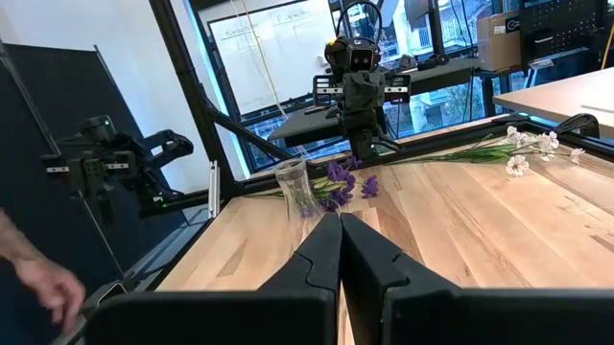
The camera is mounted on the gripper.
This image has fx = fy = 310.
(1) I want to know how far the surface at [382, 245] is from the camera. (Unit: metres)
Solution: 0.08 m.
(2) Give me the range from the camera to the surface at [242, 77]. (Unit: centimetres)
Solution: 299 cm.
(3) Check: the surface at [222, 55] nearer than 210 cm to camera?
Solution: No.
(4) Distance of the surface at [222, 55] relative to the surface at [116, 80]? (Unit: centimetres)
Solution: 93 cm.
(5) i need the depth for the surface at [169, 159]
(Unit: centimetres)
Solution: 98 cm.
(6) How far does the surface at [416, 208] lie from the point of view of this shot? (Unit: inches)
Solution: 20 in.
